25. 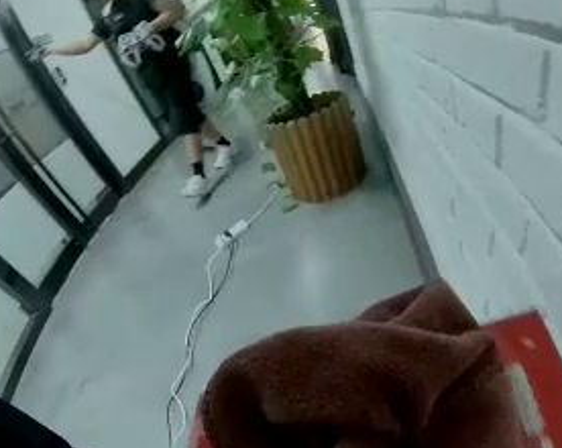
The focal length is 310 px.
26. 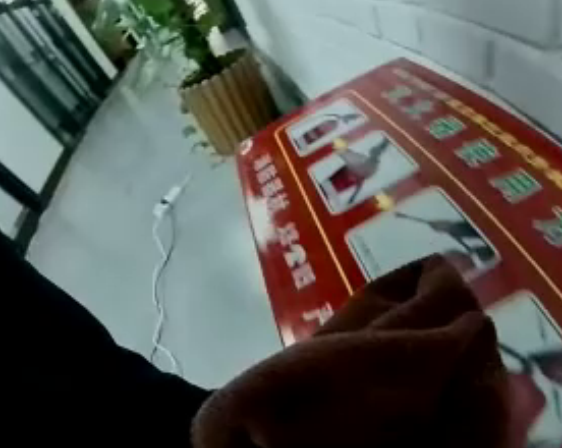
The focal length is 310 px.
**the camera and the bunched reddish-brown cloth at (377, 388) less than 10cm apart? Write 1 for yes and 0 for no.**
1

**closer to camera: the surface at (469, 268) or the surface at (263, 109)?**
The surface at (469, 268)

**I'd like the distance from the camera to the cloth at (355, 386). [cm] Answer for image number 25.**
8.0cm

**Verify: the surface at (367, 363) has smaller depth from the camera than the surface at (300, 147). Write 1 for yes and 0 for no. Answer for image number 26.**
1

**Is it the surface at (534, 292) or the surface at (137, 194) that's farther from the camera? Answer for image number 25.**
The surface at (137, 194)

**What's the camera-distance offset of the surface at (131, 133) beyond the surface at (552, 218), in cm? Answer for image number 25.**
328.1cm

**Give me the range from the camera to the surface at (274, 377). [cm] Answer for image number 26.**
8.7cm

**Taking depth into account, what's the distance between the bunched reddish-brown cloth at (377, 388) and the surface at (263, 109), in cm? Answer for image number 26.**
149.7cm

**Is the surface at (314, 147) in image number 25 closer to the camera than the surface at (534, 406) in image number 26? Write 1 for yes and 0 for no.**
0

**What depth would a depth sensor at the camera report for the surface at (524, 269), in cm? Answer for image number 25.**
20.9cm

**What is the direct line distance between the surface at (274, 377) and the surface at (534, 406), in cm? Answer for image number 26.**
9.1cm

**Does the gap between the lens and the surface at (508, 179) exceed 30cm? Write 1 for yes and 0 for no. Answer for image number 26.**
0

